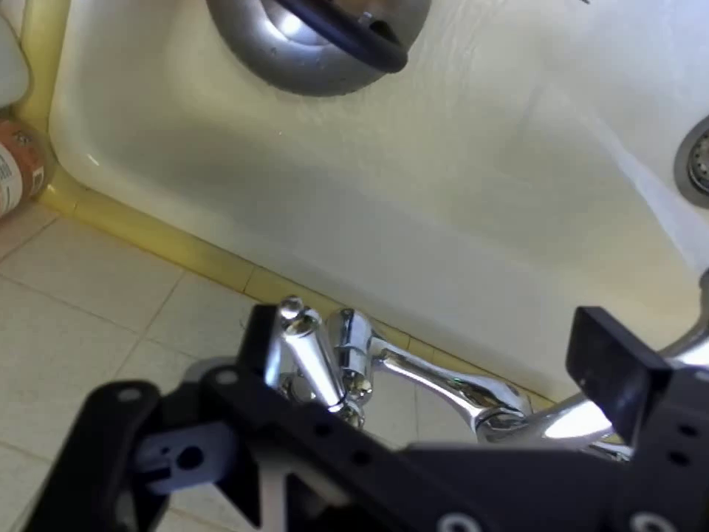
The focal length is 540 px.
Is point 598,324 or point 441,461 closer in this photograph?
point 441,461

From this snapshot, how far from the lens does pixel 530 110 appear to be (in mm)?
537

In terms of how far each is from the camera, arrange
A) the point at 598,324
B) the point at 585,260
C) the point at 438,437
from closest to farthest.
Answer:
1. the point at 598,324
2. the point at 438,437
3. the point at 585,260

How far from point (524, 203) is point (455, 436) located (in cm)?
25.5

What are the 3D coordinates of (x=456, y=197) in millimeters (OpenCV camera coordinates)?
(107, -72, 580)

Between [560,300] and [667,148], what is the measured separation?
0.184m

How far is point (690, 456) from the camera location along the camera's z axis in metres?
0.089

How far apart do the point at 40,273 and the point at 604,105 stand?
509 mm

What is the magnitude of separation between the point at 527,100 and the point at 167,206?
351 mm

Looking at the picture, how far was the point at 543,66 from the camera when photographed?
51.6 cm

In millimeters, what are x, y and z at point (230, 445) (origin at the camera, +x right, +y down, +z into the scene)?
(-26, 38, 111)

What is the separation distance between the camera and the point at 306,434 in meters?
0.090

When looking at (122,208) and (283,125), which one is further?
(283,125)

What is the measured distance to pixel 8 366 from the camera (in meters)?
0.300

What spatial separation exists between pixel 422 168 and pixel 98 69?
31.5 centimetres

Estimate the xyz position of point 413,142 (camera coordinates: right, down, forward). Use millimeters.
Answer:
(59, -125, 555)

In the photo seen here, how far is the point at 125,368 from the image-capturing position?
0.338m

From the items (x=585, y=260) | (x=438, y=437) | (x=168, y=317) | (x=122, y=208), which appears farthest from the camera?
(x=585, y=260)

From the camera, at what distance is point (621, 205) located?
57.9 cm

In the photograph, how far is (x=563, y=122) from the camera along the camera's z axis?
541 millimetres

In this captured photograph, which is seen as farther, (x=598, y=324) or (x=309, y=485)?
(x=598, y=324)

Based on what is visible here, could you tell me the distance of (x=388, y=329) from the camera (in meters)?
0.484

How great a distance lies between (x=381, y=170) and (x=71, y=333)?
343 millimetres
